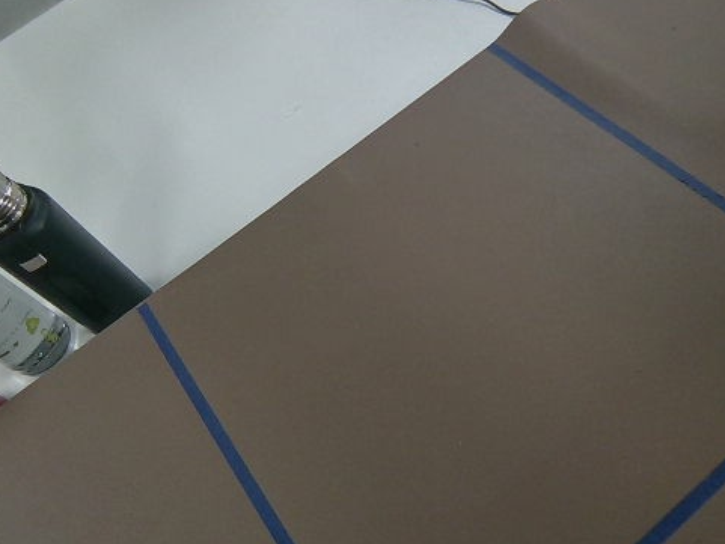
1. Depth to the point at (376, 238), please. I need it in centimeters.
58.6 centimeters
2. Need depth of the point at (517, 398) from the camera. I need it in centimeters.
48.4 centimeters
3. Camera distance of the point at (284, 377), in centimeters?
54.4 centimeters
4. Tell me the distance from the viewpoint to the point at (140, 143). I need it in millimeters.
885 millimeters
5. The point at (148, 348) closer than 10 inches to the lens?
no
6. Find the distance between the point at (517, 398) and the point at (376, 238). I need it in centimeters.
18.2 centimeters
